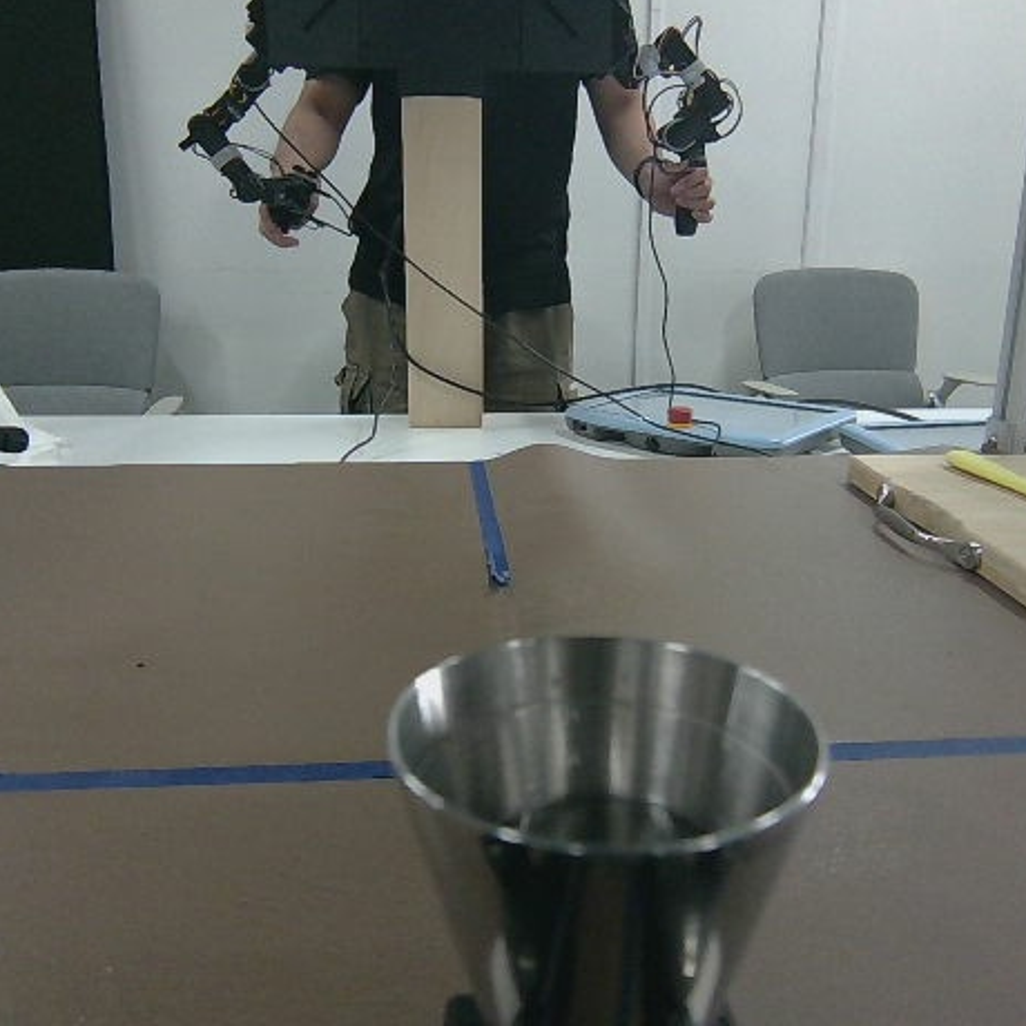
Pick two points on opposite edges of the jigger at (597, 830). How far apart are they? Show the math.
Physical size ≈ 5.9 cm
Opposite edges: (418, 830), (797, 830)
Size in the image = 797 - 418 = 379 px
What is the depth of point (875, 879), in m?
0.277
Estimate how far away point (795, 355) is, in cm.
249.3
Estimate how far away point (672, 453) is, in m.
1.180
